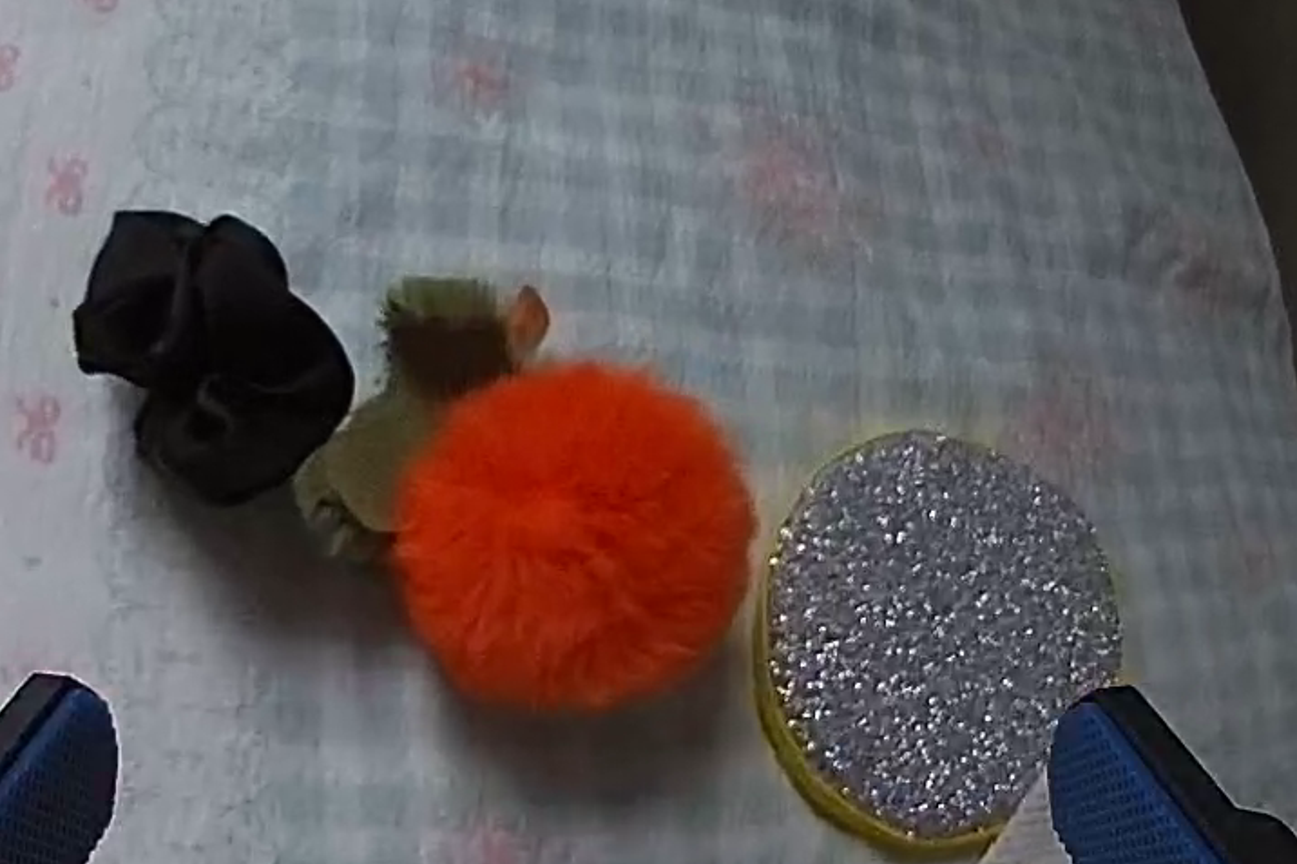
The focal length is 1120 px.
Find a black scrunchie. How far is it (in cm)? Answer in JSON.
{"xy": [212, 354], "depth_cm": 20.4}
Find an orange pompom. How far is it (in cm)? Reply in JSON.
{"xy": [575, 535], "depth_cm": 19.8}
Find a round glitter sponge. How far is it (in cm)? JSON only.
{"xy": [933, 643], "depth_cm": 26.3}
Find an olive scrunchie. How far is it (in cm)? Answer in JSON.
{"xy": [390, 453], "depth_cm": 21.5}
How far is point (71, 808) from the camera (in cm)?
9.5
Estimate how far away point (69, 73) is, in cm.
25.4
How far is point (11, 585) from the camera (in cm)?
21.4
